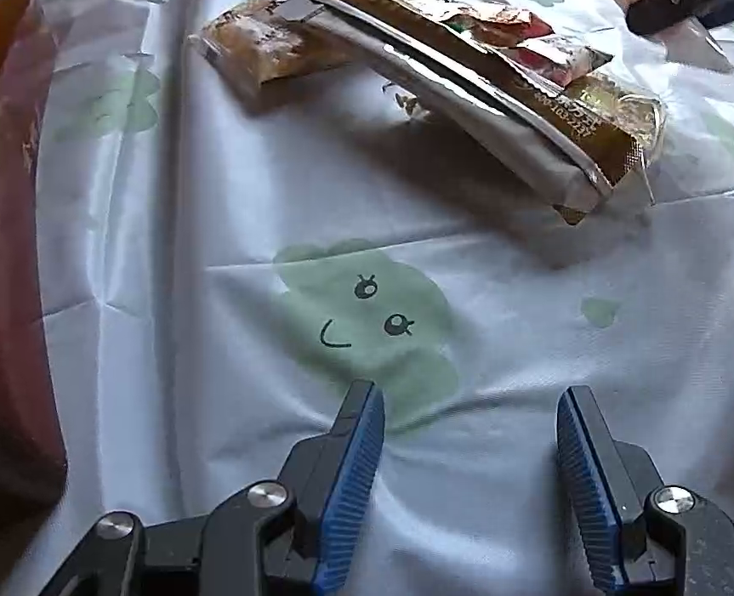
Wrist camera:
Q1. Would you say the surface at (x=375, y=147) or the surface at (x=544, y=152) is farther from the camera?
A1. The farther one is the surface at (x=375, y=147).

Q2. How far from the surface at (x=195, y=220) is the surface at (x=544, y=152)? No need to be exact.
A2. roughly 116 millimeters

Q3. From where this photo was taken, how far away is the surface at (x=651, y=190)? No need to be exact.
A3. Roughly 184 millimeters.

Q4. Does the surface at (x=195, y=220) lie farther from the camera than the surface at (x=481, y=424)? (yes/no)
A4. Yes.

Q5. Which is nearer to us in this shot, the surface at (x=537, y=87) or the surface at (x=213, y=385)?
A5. Going with the surface at (x=213, y=385).

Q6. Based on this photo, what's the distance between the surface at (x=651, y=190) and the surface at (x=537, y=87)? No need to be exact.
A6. About 66 millimeters, straight-line.

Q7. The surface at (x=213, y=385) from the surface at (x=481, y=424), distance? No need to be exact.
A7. Straight line: 69 millimeters.

